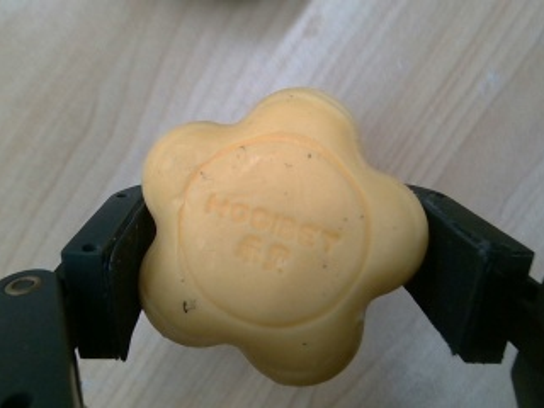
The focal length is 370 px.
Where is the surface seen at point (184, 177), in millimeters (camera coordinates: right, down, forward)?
(-16, -5, 68)

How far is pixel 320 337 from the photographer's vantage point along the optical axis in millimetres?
64

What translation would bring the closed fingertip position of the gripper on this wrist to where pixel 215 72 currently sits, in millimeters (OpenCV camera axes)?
(-20, -50, 20)

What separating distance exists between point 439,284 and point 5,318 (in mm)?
79

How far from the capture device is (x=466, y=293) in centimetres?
7.0

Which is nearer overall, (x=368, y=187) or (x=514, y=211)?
(x=368, y=187)

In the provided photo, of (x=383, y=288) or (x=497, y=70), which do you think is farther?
(x=497, y=70)

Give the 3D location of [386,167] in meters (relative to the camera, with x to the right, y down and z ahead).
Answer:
(0.038, -0.012, 0.128)

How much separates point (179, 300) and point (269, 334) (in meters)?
0.017

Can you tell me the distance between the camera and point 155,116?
134 mm

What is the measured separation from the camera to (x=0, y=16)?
0.138 metres

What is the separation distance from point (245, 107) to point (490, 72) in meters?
0.080

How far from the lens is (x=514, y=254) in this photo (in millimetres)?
66

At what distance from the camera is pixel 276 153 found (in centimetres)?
6.5

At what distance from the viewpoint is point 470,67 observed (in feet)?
0.412

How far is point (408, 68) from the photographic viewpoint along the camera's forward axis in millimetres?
127

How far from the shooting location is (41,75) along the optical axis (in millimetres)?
137

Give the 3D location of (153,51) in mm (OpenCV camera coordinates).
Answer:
(-44, -57, 134)

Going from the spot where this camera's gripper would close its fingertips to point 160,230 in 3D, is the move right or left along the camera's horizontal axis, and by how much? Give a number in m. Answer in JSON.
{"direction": "left", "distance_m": 0.020}

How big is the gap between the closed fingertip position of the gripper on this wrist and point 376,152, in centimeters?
4.4

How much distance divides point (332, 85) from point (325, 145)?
7.0 centimetres

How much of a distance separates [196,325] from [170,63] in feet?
0.340

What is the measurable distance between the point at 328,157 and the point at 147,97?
3.70 inches

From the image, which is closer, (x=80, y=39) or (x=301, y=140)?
(x=301, y=140)

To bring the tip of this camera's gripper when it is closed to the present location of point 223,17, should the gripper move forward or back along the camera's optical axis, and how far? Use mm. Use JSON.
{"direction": "forward", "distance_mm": 20}
